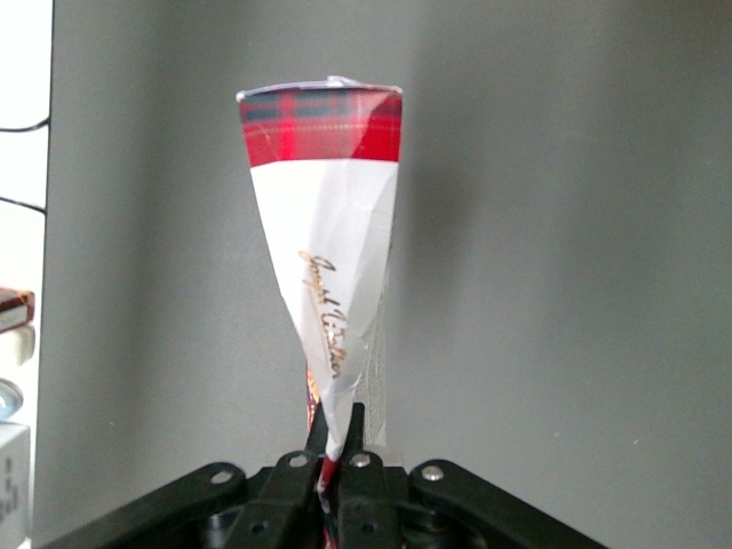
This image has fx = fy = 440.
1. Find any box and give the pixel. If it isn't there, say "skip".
(x=326, y=229)
